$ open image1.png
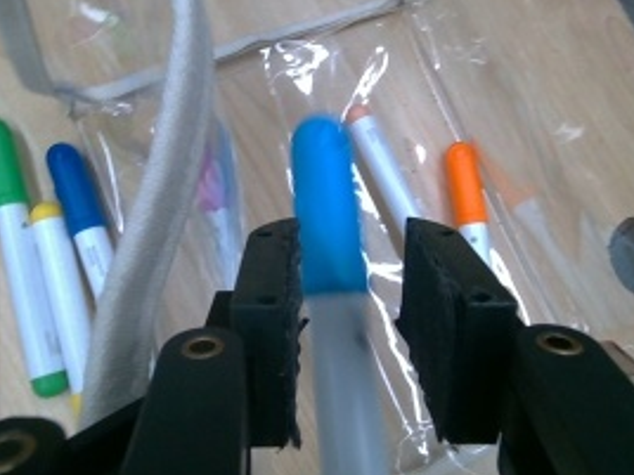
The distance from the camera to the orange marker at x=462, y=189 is 27.4 centimeters.
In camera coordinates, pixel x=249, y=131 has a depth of 27.4 centimeters.
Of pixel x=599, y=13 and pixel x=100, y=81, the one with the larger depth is pixel x=599, y=13.
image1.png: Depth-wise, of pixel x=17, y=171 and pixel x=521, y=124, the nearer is pixel x=17, y=171.
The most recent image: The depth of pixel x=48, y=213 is 23.5 centimeters.
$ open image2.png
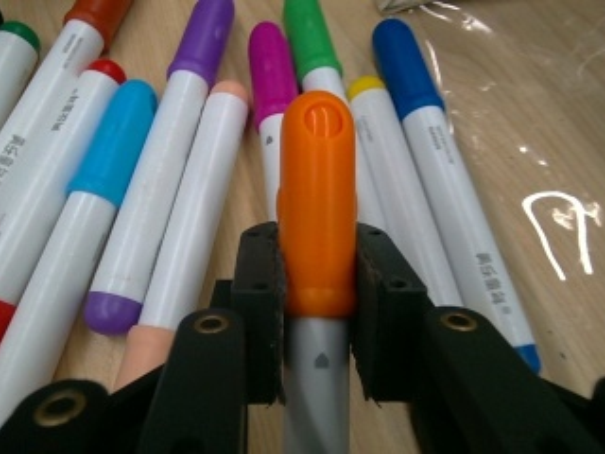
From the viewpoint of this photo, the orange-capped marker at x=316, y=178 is 8.6 centimeters away.
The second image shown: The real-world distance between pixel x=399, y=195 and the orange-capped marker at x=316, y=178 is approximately 4.9 centimeters.
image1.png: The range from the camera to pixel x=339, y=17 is 29.4 centimeters.
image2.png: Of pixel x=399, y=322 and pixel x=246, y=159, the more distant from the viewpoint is pixel x=246, y=159.
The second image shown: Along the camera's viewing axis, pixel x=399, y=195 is 12.8 centimeters out.
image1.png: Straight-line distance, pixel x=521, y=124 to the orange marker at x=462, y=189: 6.8 centimeters.
